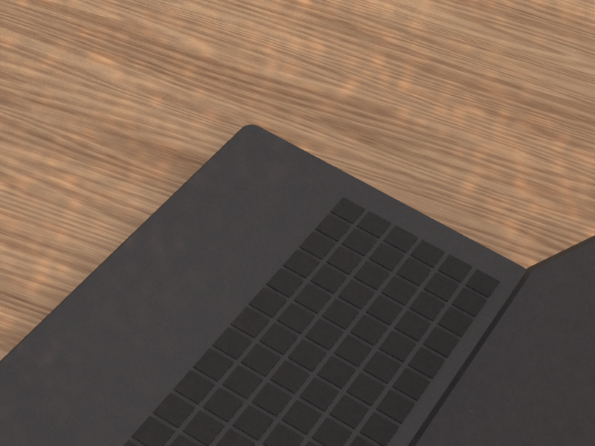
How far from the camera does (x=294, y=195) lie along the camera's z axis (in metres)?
0.837

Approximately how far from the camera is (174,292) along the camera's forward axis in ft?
2.518

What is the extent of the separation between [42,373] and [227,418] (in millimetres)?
101

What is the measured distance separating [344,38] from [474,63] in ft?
0.317

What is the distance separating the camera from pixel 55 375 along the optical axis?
71.5 cm

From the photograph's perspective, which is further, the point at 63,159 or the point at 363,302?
the point at 63,159

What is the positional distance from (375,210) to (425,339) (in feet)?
0.337

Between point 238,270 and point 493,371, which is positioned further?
point 238,270

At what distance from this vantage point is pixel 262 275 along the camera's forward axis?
0.787m

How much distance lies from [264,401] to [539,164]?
11.63 inches

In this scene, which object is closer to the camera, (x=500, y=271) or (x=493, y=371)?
(x=493, y=371)

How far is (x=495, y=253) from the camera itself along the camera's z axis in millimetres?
830

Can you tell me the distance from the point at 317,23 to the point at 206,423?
1.235 ft

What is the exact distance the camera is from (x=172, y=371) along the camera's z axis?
0.729 m

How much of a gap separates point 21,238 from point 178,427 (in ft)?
0.546

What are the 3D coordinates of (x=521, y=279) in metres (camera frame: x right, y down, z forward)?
(0.136, 0.035, 0.816)

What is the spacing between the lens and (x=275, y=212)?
2.704ft

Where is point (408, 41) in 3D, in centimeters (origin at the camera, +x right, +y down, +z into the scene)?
(8.1, -13.3, 98.4)

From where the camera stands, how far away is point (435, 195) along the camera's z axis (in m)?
0.876

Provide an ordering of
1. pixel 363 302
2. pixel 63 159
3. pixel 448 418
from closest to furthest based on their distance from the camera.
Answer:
pixel 448 418
pixel 363 302
pixel 63 159

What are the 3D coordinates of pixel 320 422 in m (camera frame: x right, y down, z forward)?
(0.012, 0.107, 0.721)

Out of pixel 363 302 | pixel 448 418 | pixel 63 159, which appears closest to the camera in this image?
pixel 448 418

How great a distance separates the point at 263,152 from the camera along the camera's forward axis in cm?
86.0
